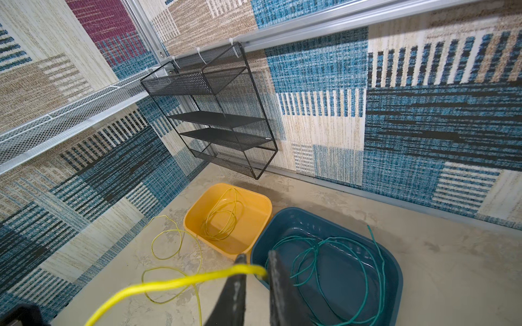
Query: how far is the teal bin located at 395,282 off the gripper centerline, left or right? Roughly is fine.
Result: 21cm right
Query: how far forward along the gripper's axis is the teal bin located at 395,282 relative to the finger tips
Roughly is fine.
Result: about 11cm
